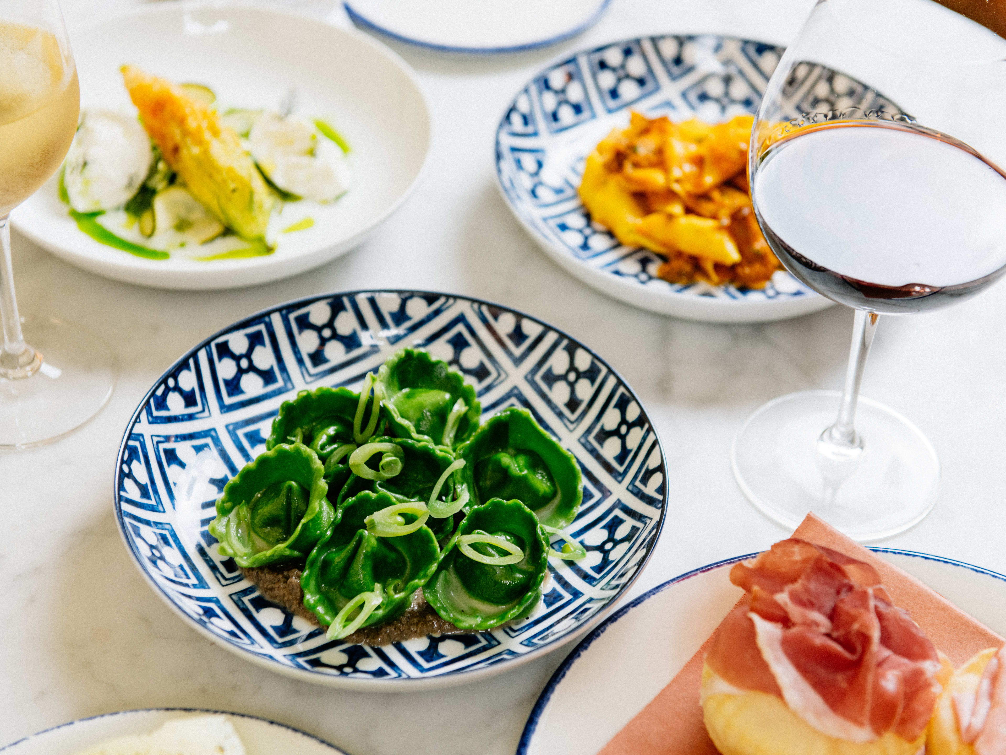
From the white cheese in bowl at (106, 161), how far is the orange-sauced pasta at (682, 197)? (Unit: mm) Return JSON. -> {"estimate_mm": 276}
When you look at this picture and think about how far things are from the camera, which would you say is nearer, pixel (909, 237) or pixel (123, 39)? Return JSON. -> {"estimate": "pixel (909, 237)"}
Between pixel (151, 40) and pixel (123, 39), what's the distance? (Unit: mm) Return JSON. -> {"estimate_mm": 15}
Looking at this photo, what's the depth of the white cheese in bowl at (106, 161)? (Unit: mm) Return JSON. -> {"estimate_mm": 675}
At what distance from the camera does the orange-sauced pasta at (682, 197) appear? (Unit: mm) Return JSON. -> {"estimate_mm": 690}
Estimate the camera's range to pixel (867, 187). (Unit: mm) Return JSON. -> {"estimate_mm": 512}
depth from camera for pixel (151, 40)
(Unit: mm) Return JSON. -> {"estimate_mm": 787}
